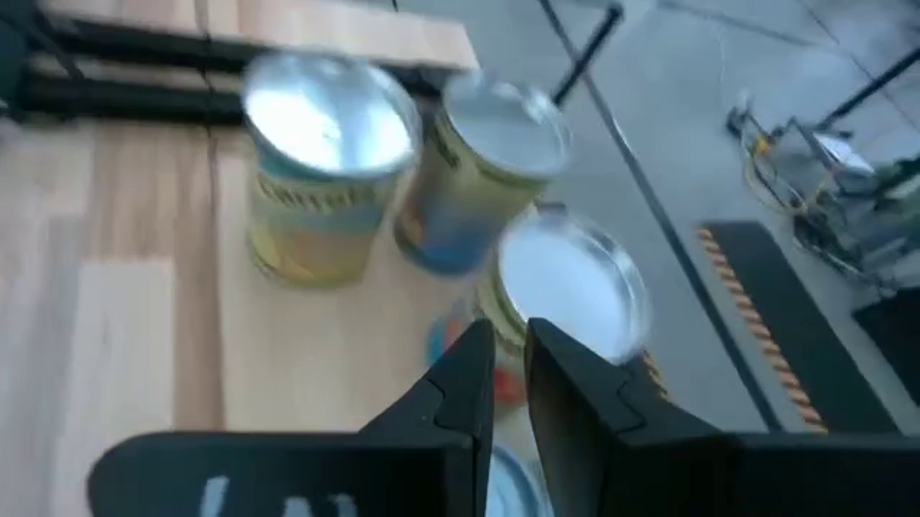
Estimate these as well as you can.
1. How big is the gap between the gripper tips and the can seen at x=334, y=124?
118 mm
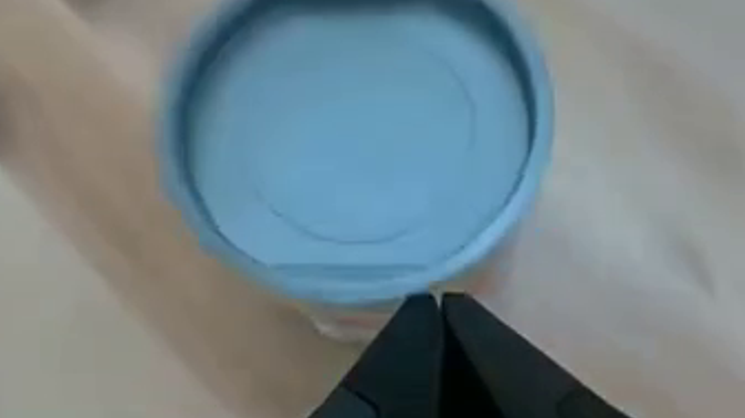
2. How big is the gap between the gripper tips and the can?
36 mm
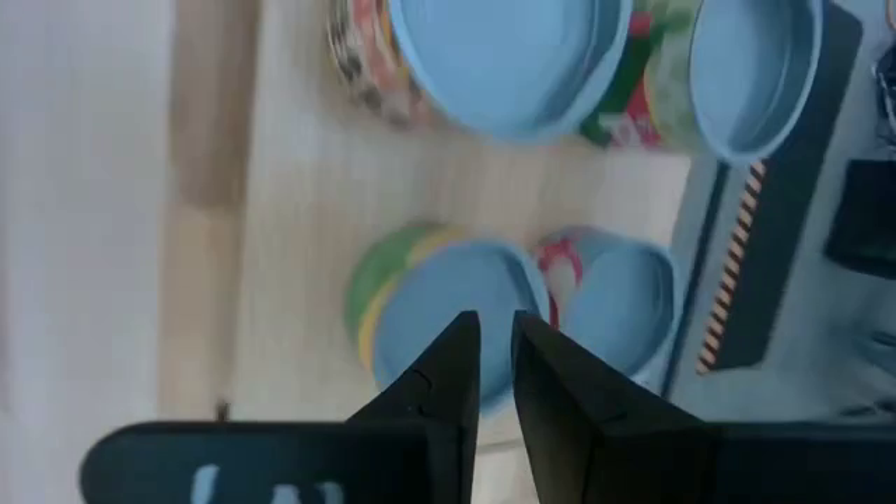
3. How big is the gap between the gripper tips and the can seen at x=611, y=277?
89 mm
